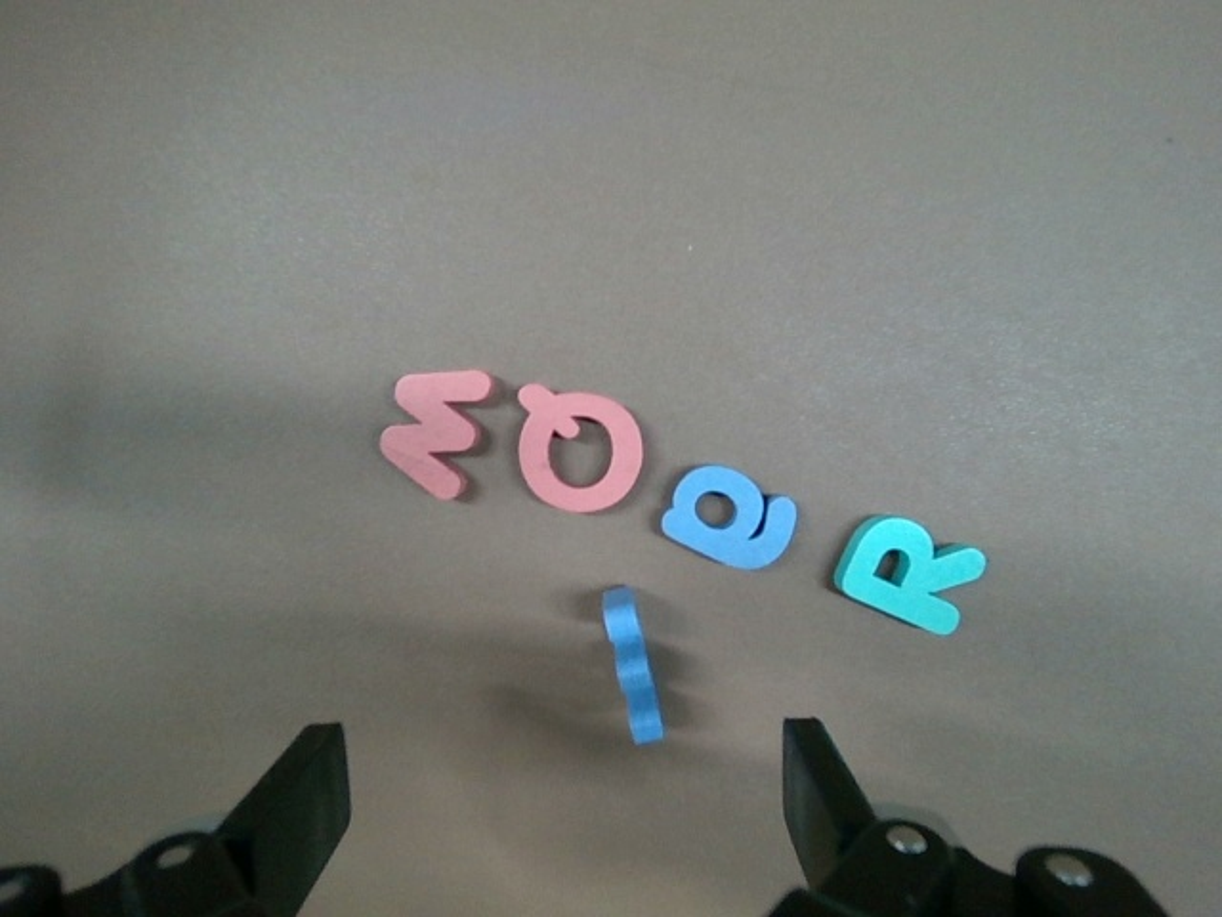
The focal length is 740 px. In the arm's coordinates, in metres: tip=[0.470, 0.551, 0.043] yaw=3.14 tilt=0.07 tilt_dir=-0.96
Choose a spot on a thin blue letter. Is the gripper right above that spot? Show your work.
Thin blue letter: at (631, 661)
Going straight down, the gripper lands at: (580, 668)
Gap right in the picture ≈ 0.014 m
Gap up in the picture ≈ 0.008 m
Picture right, in the arm's axes = (cos(yaw), sin(yaw)) = (cos(3.14), sin(3.14)) = (-1.000, 0.002)
Picture up, in the arm's axes = (-sin(yaw), cos(yaw)) = (-0.002, -1.000)
Move = gap right × picture right + gap up × picture up = 0.014 × (-1.000, 0.002) + 0.008 × (-0.002, -1.000) = (-0.014, -0.008) m
Goal = tip + move = (0.470, 0.551) + (-0.014, -0.008) = (0.456, 0.543) m
Length of the move = √((-0.014)² + (-0.008)²) = 0.016 m
Lined up (within 0.02 m)? 0.016 < 0.02, so yes
